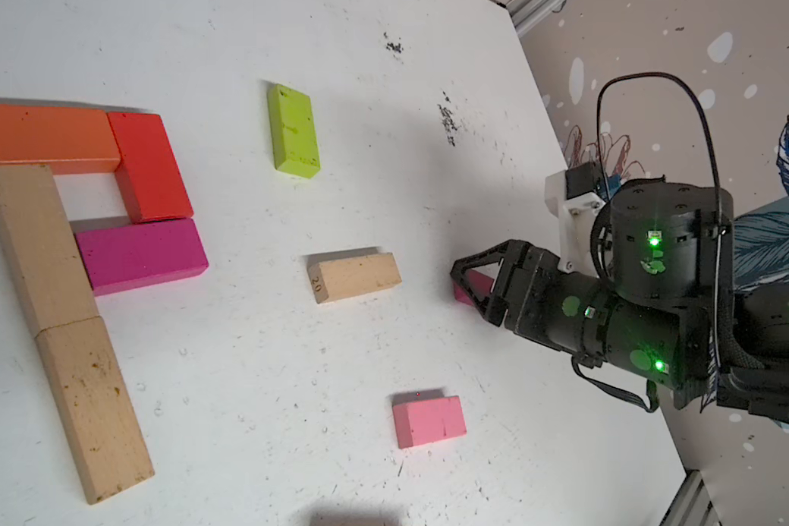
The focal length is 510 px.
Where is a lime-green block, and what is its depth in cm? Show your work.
Pixel: (292, 121)
Edges: (288, 87), (298, 175)
Span in the image = √((298 − 288)² + (175 − 87)²) = 89 px
Actual span ≈ 6.6 cm
Distance = focal length × actual span ÷ span in the image = 510 × 6.6 ÷ 89 = 37.8 cm
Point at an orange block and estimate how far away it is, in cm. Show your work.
Pixel: (14, 134)
Edges: (39, 106), (41, 163)
Span in the image = √((41 − 39)² + (163 − 106)²) = 57 px
Actual span ≈ 2.8 cm
Distance = focal length × actual span ÷ span in the image = 510 × 2.8 ÷ 57 = 25.1 cm
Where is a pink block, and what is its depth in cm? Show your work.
Pixel: (146, 254)
Edges: (136, 224), (149, 285)
Span in the image = √((149 − 136)² + (285 − 224)²) = 62 px
Actual span ≈ 3.1 cm
Distance = focal length × actual span ÷ span in the image = 510 × 3.1 ÷ 62 = 25.5 cm
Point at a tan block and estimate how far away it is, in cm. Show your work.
Pixel: (100, 422)
Edges: (68, 323), (121, 489)
Span in the image = √((121 − 68)² + (489 − 323)²) = 174 px
Actual span ≈ 7.4 cm
Distance = focal length × actual span ÷ span in the image = 510 × 7.4 ÷ 174 = 21.7 cm
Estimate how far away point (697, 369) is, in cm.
33.5
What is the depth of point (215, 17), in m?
0.375
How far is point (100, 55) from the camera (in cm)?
30.1
